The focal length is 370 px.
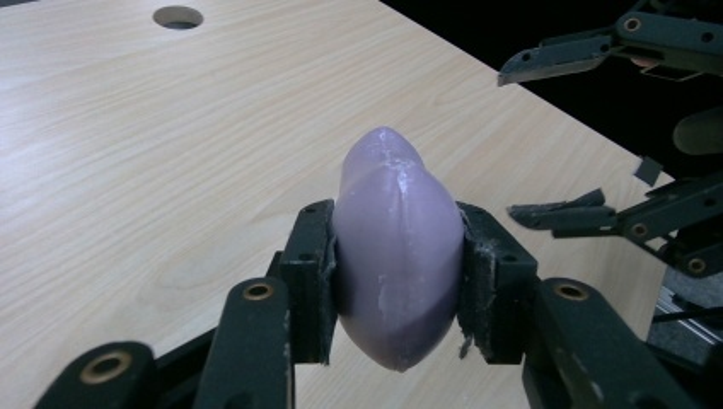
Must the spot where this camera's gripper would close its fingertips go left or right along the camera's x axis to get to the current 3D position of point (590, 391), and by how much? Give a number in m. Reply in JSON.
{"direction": "right", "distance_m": 0.020}

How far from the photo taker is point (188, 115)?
0.32 m

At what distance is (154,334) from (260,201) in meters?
0.11

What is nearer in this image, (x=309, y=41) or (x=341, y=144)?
(x=341, y=144)

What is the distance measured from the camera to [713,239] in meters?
0.14

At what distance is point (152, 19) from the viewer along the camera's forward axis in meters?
0.40

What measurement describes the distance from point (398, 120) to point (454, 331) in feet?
0.70

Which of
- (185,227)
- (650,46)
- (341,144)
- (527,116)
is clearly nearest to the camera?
(650,46)

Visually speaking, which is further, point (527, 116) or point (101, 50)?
point (527, 116)

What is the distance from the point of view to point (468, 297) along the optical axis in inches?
3.31

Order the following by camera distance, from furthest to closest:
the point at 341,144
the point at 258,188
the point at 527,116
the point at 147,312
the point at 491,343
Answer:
1. the point at 527,116
2. the point at 341,144
3. the point at 258,188
4. the point at 147,312
5. the point at 491,343

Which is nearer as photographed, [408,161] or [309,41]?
[408,161]

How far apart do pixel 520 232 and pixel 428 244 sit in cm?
25.9

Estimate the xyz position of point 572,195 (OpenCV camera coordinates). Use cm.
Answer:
(20.0, -0.9, 35.1)

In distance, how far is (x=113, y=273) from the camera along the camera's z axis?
220 mm

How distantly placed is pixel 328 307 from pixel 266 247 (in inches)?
7.09

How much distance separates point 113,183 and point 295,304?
0.25 m

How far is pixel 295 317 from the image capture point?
0.07 meters

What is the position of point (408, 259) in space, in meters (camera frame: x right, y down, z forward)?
(0.010, 0.011, 0.076)

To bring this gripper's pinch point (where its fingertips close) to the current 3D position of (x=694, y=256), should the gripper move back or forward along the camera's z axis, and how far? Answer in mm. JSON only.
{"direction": "forward", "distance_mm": 28}

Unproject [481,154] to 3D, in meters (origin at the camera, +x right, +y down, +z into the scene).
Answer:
(0.118, -0.050, 0.363)

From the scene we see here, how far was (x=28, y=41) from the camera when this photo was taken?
333 mm

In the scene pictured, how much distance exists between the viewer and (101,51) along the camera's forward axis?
345 millimetres

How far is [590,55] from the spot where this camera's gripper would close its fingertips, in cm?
11.0

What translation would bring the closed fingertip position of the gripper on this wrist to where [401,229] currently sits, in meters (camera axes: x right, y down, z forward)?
(-0.001, -0.002, -0.037)

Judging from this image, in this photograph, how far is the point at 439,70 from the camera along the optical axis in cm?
44.6

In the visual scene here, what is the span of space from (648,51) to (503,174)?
20.9 centimetres
